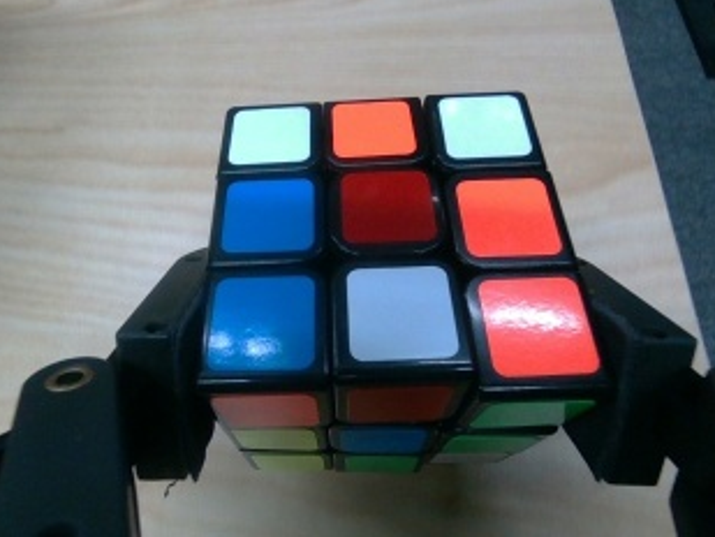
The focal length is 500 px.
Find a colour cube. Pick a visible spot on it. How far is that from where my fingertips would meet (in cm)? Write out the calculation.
Where the fingertips would meet: at (367, 288), depth ≈ 11.2 cm
Colour cube: at (401, 352), depth ≈ 6.2 cm
Ahead = object depth − fingertip depth = 6.2 − 11.2 = -5.0 cm
Right of the fingertips ≈ 0.0 cm
Down from the fingertips ≈ 0.5 cm
Distance = √(ahead² + right² + down²) = √((-5.0)² + 0.0² + 0.5²) = 5.0 cm
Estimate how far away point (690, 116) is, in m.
1.003
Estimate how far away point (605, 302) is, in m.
0.072
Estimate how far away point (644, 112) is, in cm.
102.0
